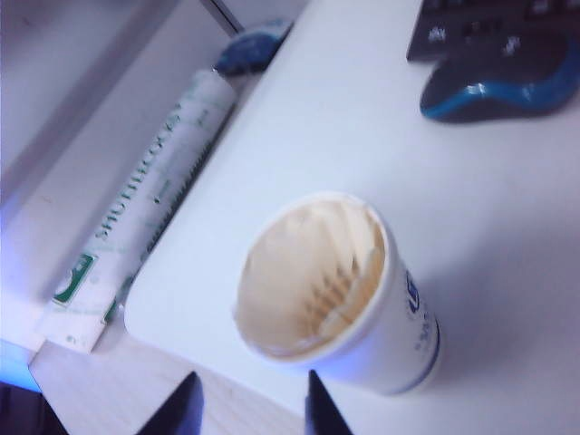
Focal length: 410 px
Query: How far does the badminton at (317,273) lie from the point of view of this shot (inches)?
Result: 7.0 inches
Query: The badminton at (317,273) and the spot at pixel (38,157): distance (inches)?
Result: 20.1 inches
Query: Along the viewing direction, how far away is the spot at pixel (60,407) (inches)?
Result: 18.6 inches
Query: Let me know the depth of the spot at pixel (445,30). Use inches.
Result: 12.1 inches
Query: Tell me which of the spot at pixel (67,320) and the spot at pixel (383,132) sits nearer to the lens.
Result: The spot at pixel (383,132)
Query: What distance separates the spot at pixel (38,157) from the camera (inches)?
Result: 21.2 inches
Query: Say how far the spot at pixel (445,30) is from the spot at pixel (357,304). Use inches.
Result: 9.8 inches
Query: From where this photo was taken, how far away is the spot at pixel (130,313) (inches)?
Result: 15.5 inches
